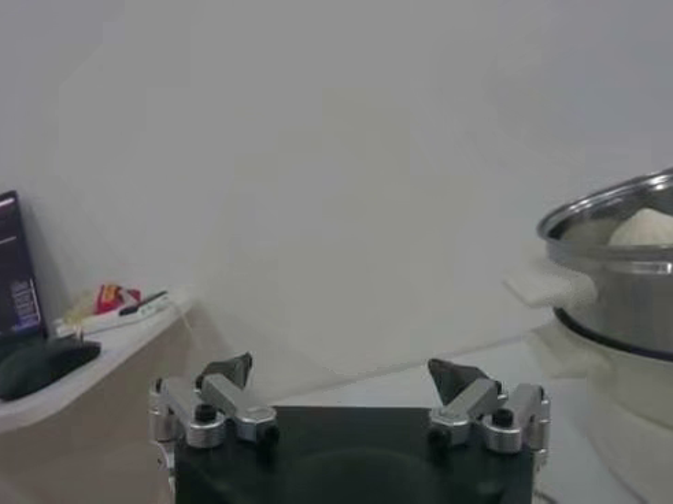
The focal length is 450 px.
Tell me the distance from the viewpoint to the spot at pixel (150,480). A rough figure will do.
About 31 inches
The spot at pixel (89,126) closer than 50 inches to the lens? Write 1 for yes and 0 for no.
1
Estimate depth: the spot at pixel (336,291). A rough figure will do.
About 27 inches
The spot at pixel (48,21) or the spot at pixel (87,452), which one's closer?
The spot at pixel (48,21)
